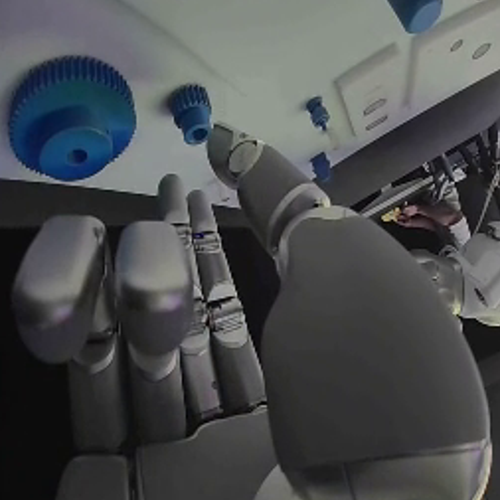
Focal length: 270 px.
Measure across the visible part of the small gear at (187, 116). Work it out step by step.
Real span: about 2.1 cm
Opposite edges: (174, 122), (211, 107)
Span in the image = sqrt((211 - 174)^2 + (122 - 107)^2) = 40 px
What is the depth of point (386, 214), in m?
1.753
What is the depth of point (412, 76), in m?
0.191
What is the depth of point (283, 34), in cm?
11.6
